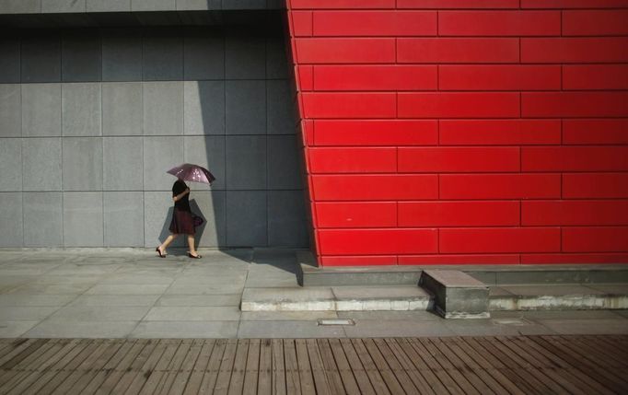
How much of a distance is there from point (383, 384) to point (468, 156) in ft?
15.2

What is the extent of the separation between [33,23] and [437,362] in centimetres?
1156

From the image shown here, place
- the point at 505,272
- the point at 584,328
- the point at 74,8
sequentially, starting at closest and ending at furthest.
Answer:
1. the point at 584,328
2. the point at 505,272
3. the point at 74,8

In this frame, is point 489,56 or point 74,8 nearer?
point 489,56

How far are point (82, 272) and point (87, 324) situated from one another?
3394mm

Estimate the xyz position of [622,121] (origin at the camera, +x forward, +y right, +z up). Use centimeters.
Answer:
(746, 537, 131)

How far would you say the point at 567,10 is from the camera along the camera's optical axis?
291 inches

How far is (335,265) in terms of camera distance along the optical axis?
7.37 metres

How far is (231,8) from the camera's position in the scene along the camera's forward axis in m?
9.93

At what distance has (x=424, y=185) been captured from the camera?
741 centimetres

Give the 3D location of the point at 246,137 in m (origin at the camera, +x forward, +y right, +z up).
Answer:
(11.07, -1.75, 1.54)

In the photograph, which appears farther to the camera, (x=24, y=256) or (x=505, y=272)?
(x=24, y=256)

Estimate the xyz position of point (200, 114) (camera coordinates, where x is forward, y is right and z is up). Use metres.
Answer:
(11.05, -2.93, 2.13)

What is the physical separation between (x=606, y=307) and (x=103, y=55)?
39.3ft

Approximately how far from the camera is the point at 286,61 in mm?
10930

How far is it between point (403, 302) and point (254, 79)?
717 centimetres

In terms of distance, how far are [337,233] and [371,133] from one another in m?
1.82

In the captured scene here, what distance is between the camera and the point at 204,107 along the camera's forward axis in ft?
36.3

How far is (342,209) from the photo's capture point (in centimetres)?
738

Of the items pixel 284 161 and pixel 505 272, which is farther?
pixel 284 161

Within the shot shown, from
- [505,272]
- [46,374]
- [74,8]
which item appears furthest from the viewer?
[74,8]

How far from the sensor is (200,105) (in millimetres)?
11055

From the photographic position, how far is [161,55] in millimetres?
11000
